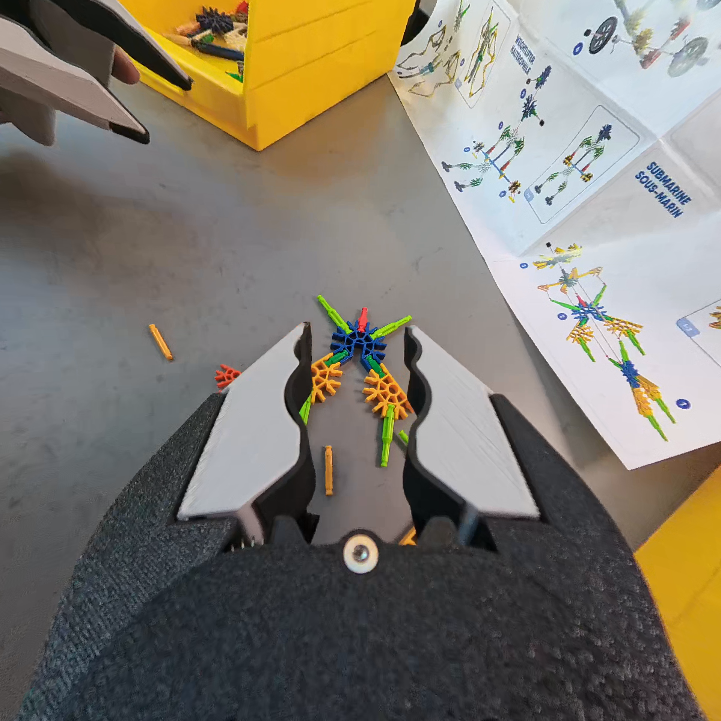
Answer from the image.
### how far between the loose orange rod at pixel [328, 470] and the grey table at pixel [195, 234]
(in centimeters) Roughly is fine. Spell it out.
twenty centimetres

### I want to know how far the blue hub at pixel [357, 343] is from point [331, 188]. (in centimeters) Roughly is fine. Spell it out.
seventeen centimetres

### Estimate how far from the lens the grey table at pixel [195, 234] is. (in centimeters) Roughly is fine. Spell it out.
twenty-three centimetres

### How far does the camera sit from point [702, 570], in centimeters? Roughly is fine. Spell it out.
fifteen centimetres

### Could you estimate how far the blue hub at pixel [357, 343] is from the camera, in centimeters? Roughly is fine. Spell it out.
twenty-one centimetres

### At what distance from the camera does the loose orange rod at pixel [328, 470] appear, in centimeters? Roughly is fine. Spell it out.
seventeen centimetres

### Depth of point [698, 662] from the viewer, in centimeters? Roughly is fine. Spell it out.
twelve centimetres

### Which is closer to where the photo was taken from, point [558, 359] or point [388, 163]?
point [558, 359]

